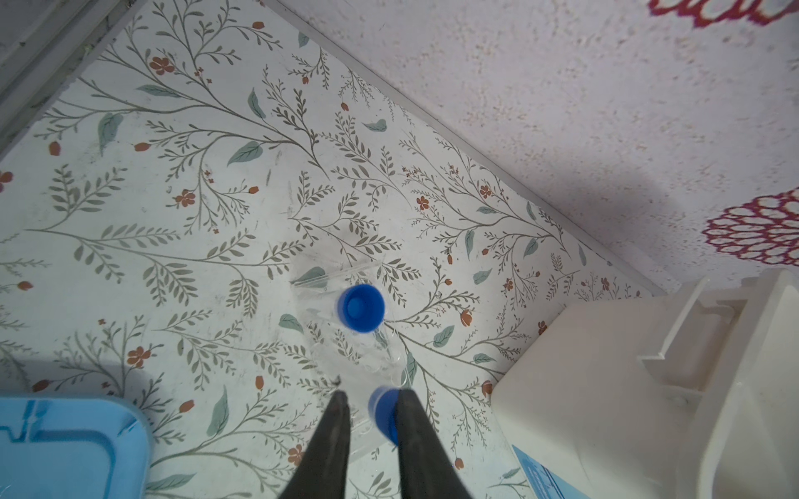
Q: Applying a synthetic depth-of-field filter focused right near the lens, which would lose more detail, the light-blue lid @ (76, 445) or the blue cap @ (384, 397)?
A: the light-blue lid
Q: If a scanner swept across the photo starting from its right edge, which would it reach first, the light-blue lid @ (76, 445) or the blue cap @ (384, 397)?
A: the blue cap
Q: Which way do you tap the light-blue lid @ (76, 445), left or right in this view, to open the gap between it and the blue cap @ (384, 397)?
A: left
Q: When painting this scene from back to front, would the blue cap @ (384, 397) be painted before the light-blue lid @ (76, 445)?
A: no
